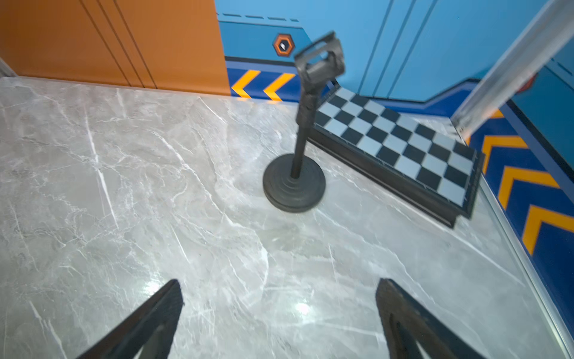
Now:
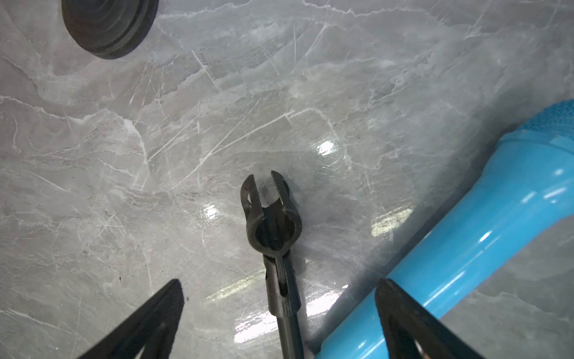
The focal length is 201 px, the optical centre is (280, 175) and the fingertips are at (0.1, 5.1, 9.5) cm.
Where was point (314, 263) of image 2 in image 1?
out of view
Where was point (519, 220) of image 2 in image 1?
out of view
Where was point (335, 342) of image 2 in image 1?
out of view
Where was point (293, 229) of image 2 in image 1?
out of view
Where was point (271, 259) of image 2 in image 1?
out of view
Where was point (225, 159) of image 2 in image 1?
[323, 334]
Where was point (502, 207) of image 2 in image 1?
out of view
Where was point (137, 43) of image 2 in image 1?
[296, 212]
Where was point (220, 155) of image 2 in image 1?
[320, 328]
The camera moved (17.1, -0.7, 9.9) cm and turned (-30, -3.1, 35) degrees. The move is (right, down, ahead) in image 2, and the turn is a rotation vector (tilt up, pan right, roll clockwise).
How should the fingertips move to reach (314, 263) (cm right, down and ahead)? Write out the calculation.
Same point in image 1: out of view, so can't triangulate
Depth ~ 16.9 cm
Right of the camera ~ 2.9 cm
Down from the camera ~ 6.9 cm
From the fingertips = (right, down, depth) - fingertips = (2.9, 6.9, 16.9) - (0.1, 5.1, 9.5) = (2.8, 1.8, 7.4) cm
Would closing now pinch that exact spot? no
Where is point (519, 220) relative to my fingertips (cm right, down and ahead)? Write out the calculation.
Same point in image 1: out of view, so can't triangulate
Depth ~ 10.8 cm
Right of the camera ~ 12.8 cm
Down from the camera ~ 2.2 cm
From the fingertips = (right, down, depth) - fingertips = (12.8, 2.2, 10.8) - (0.1, 5.1, 9.5) = (12.7, -2.9, 1.3) cm
Would closing now pinch that exact spot? no
